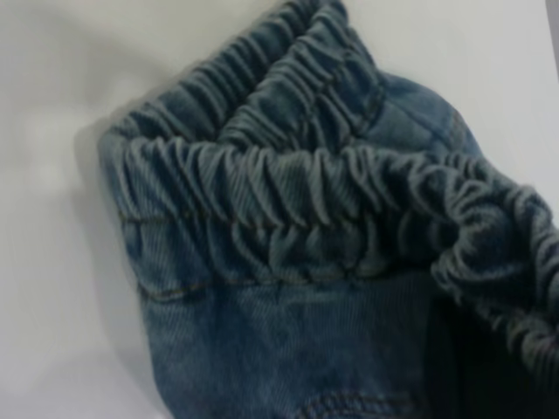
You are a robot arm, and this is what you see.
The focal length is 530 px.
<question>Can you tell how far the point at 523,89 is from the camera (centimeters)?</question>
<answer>Roughly 35.7 centimeters from the viewpoint.</answer>
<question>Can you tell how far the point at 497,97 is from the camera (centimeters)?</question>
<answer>Roughly 32.3 centimeters from the viewpoint.</answer>
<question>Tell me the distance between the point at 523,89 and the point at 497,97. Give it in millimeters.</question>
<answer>Best guess: 48 millimeters.</answer>
